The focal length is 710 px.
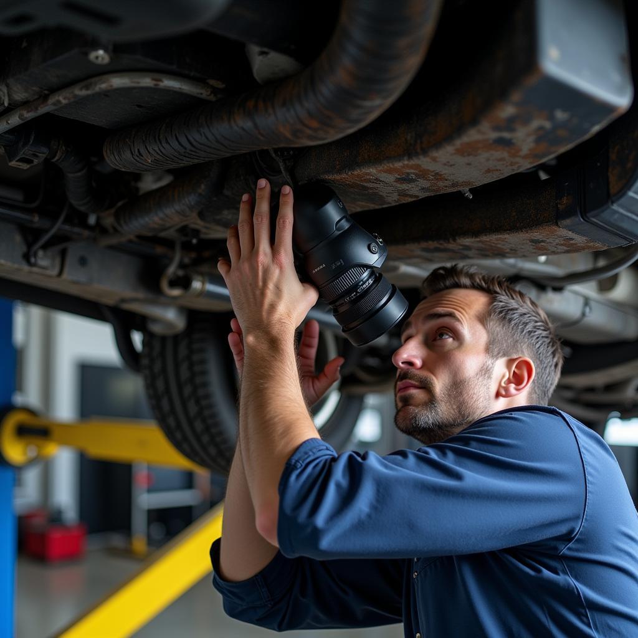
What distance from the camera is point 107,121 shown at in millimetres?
945

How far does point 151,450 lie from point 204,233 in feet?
5.69

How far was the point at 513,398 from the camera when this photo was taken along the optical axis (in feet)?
3.72

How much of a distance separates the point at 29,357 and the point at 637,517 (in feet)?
20.5

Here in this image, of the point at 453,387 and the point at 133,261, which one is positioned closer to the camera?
the point at 453,387

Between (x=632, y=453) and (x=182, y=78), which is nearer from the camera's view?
(x=182, y=78)

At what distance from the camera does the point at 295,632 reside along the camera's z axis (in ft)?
12.2

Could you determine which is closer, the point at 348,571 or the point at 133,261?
the point at 348,571

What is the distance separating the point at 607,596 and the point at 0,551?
7.08 ft

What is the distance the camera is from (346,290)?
95cm

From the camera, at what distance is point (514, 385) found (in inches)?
44.5

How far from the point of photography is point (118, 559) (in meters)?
5.75

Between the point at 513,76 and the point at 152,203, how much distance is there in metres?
0.66

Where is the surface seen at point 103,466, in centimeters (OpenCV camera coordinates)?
(-199, 136, 655)

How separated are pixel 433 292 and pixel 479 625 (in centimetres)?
56

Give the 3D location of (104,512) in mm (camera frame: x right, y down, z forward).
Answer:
(-1949, 1762, 6469)

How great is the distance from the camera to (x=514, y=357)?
1.13 m

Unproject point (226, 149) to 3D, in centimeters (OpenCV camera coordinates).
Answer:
(-11, -20, 84)

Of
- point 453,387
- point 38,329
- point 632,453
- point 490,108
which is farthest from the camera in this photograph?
point 38,329

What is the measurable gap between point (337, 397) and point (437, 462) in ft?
5.07

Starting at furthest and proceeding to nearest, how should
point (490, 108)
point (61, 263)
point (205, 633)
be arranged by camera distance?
1. point (205, 633)
2. point (61, 263)
3. point (490, 108)

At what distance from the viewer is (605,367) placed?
213 centimetres

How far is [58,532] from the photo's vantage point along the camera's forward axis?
220 inches
